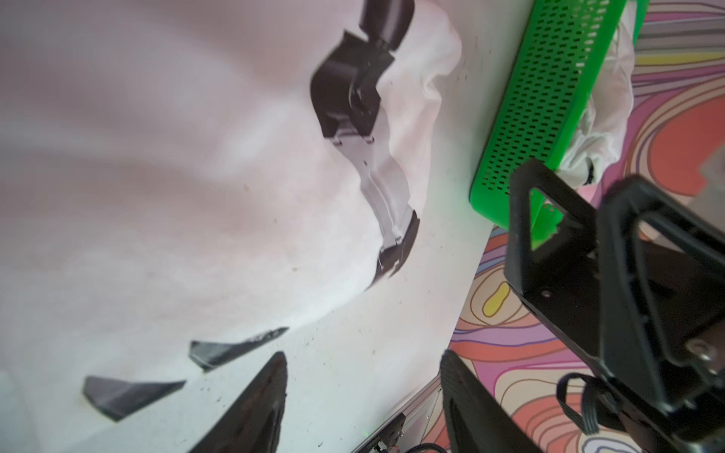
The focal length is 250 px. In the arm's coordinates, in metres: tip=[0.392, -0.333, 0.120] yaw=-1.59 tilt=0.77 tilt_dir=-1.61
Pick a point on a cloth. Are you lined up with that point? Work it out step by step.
Cloth: pixel (593, 153)
Spot straight below the gripper: (245, 249)
Gap right in the image ≈ 0.345 m
Gap up in the image ≈ 0.022 m
Image right, in the arm's axes = (cos(yaw), sin(yaw)) = (cos(-1.59), sin(-1.59)) = (-0.019, -1.000)
Image up, in the arm's axes = (-sin(yaw), cos(yaw)) = (1.000, -0.019)
Move = gap right × image right + gap up × image up = 0.345 × (-0.019, -1.000) + 0.022 × (1.000, -0.019) = (0.015, -0.345) m
New position = tip + move = (0.392, -0.333) + (0.015, -0.345) = (0.407, -0.678) m
Distance to move = √(0.015² + (-0.345)²) = 0.345 m
Lined up (within 0.02 m)? 0.345 ≥ 0.02, so no
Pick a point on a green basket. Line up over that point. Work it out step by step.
Green basket: pixel (572, 27)
Spot straight below the gripper: (245, 249)
Gap right in the image ≈ 0.372 m
Gap up in the image ≈ 0.141 m
Image right, in the arm's axes = (cos(yaw), sin(yaw)) = (cos(-1.59), sin(-1.59)) = (-0.019, -1.000)
Image up, in the arm's axes = (-sin(yaw), cos(yaw)) = (1.000, -0.019)
Move = gap right × image right + gap up × image up = 0.372 × (-0.019, -1.000) + 0.141 × (1.000, -0.019) = (0.134, -0.375) m
New position = tip + move = (0.392, -0.333) + (0.134, -0.375) = (0.526, -0.708) m
Distance to move = √(0.134² + (-0.375)²) = 0.398 m
Lined up to begin with (within 0.02 m)? 0.398 ≥ 0.02, so no
